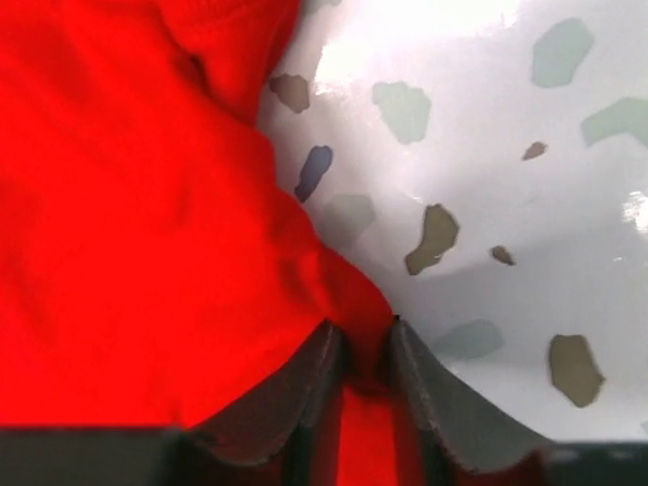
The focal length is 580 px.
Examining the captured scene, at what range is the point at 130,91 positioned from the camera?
0.149 metres

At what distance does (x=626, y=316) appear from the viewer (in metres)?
0.125

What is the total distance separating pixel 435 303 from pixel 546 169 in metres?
0.043

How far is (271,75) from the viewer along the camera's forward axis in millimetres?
140

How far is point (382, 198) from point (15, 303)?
13.5cm

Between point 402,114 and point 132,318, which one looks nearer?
point 402,114

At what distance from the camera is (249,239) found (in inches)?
5.85

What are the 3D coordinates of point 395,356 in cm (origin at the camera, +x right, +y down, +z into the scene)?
(1.5, 2.4, 12.0)

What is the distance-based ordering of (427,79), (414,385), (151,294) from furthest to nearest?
(151,294) → (427,79) → (414,385)

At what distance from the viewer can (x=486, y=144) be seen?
125mm

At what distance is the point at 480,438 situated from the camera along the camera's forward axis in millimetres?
73

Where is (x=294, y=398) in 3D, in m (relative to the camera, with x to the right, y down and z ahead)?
(-0.005, 0.025, 0.092)

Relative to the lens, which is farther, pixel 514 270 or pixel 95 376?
pixel 95 376

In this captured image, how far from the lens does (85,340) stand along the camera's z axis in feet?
0.630

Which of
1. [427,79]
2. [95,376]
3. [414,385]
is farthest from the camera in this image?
[95,376]

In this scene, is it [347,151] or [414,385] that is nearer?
[414,385]

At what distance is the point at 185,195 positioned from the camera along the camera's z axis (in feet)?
0.504

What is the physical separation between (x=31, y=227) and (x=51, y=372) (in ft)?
0.177

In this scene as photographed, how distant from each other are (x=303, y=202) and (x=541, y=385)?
7.6 centimetres

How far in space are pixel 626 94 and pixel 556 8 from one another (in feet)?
0.073

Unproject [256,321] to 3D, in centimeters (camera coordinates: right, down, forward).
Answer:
(-1.8, 2.2, 15.9)

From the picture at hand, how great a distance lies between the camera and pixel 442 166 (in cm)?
13.1

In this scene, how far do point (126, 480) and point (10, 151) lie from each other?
0.166 metres
